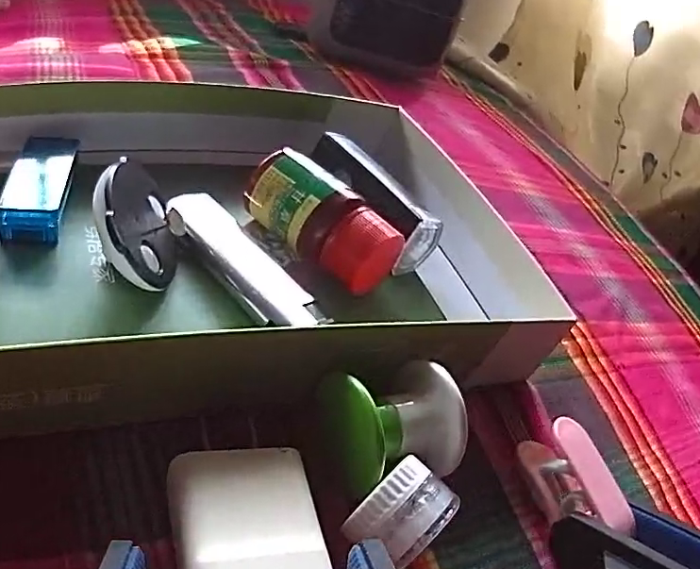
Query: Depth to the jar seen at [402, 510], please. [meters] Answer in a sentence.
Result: The distance from the camera to the jar seen at [402, 510] comes out to 0.130 metres.
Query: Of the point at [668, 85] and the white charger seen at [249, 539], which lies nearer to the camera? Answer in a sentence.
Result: Comparing the point at [668, 85] and the white charger seen at [249, 539], the smaller distance from the camera belongs to the white charger seen at [249, 539].
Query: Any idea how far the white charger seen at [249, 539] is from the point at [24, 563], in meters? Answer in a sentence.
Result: The actual distance between the white charger seen at [249, 539] and the point at [24, 563] is close to 0.054 metres.
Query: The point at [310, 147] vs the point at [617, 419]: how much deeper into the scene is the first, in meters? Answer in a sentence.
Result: The depth gap between the point at [617, 419] and the farther point at [310, 147] is 0.051 metres.
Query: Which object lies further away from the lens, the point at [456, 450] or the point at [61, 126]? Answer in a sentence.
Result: In this photo, of the point at [456, 450] and the point at [61, 126], the more distant one is the point at [61, 126].
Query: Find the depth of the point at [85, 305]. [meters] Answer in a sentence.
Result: The distance from the camera to the point at [85, 305] comes out to 0.167 metres.
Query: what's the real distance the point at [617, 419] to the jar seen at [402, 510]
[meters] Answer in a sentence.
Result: Going straight from the point at [617, 419] to the jar seen at [402, 510] covers 0.142 metres.
